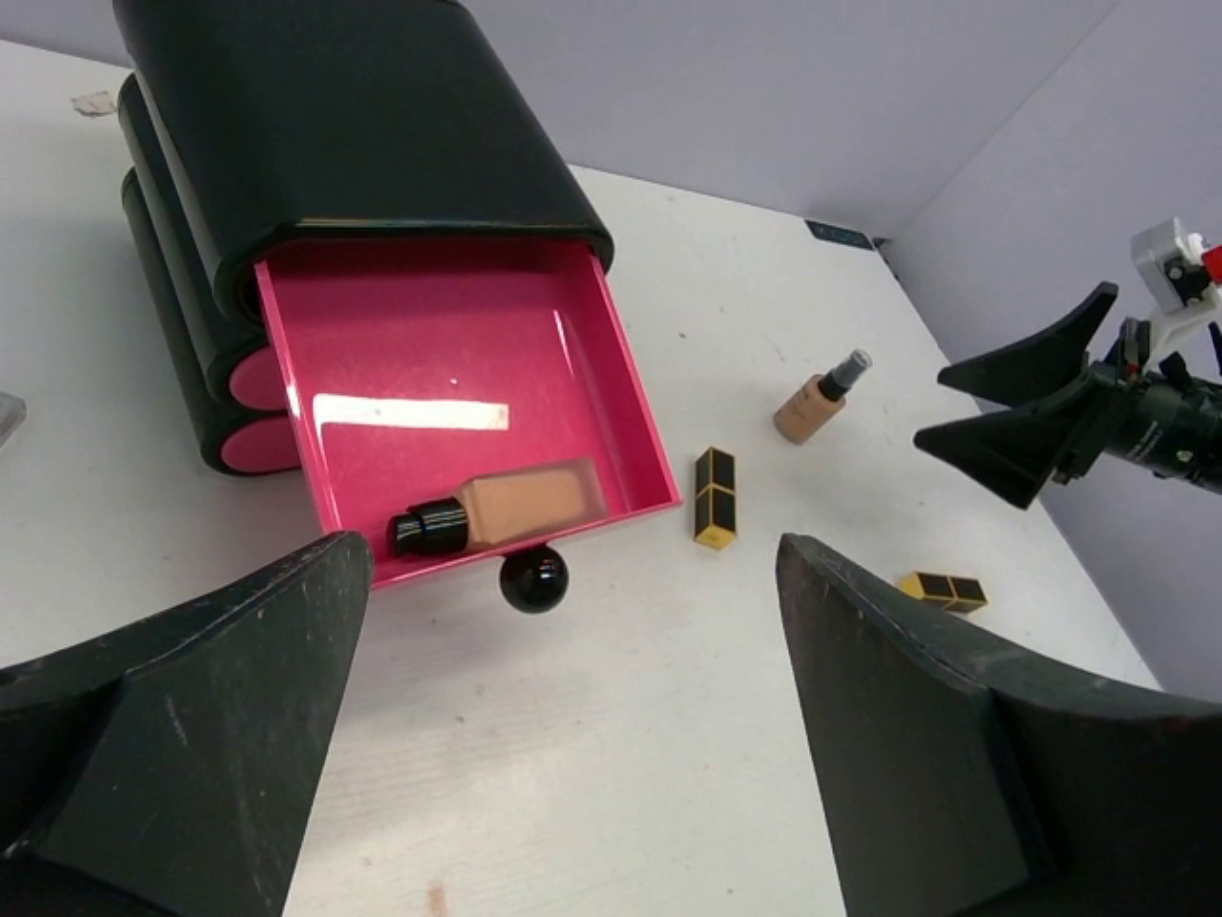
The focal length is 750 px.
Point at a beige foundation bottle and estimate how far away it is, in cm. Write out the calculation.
Pixel: (493, 511)
Edge pixels: (485, 475), (502, 546)
Size in pixels = √((502 - 485)² + (546 - 475)²) = 73 px
Actual size ≈ 3.1 cm
Distance = focal length · actual size / size in pixels = 750 · 3.1 / 73 = 31.8 cm
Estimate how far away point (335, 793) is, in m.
0.350
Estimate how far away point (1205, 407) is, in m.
0.428
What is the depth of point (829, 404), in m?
0.614
